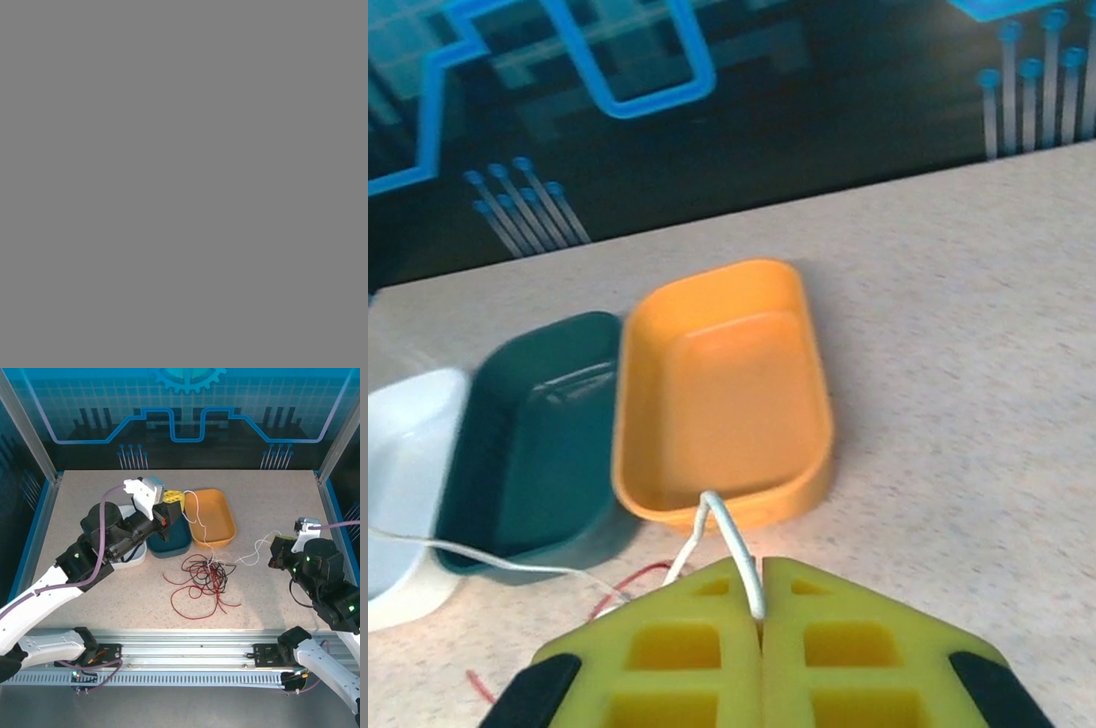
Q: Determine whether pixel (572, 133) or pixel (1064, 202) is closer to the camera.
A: pixel (1064, 202)
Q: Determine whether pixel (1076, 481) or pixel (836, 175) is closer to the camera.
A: pixel (1076, 481)
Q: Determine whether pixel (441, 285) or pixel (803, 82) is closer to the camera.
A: pixel (803, 82)
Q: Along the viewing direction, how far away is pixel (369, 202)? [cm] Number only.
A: 79.2
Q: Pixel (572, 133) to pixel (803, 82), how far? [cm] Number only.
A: 26.5
